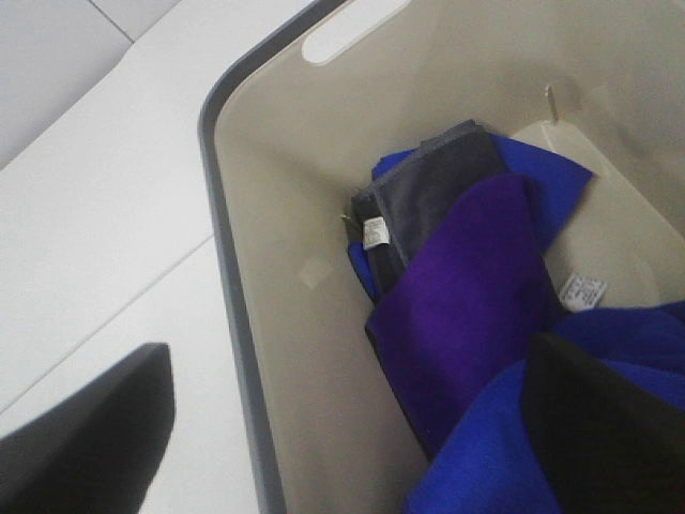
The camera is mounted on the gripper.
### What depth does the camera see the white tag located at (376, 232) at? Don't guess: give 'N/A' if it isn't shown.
42.5 cm

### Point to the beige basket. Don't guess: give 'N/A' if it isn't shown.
(234, 311)

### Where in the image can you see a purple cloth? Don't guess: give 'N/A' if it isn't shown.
(471, 290)

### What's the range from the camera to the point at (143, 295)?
61.9 cm

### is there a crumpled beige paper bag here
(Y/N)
N

